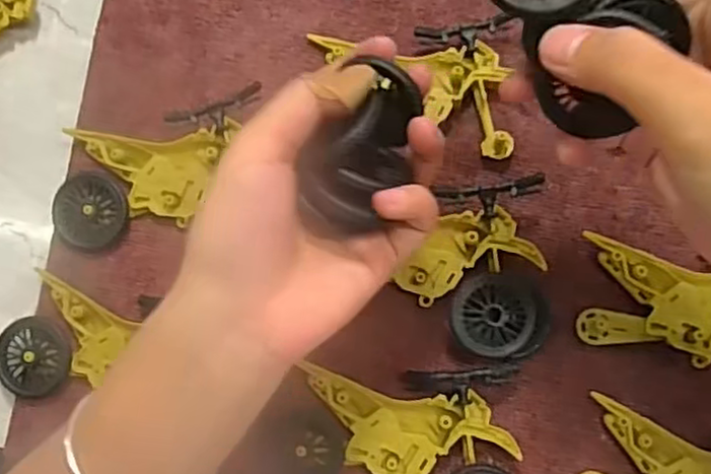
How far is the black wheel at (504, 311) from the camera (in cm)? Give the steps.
Endpoints: (448, 316), (549, 316)
Actual size ≈ 4.6 cm
Size in pixels = 549 − 448 = 101 px
Focal length ≈ 700 px
Depth = focal length × actual size ÷ size in pixels = 700 × 4.6 ÷ 101 = 31.9 cm
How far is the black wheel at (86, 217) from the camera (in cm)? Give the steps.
Endpoints: (90, 169), (90, 255)
Actual size ≈ 4.2 cm
Size in pixels = 255 − 169 = 86 px
Depth = focal length × actual size ÷ size in pixels = 700 × 4.2 ÷ 86 = 34.2 cm
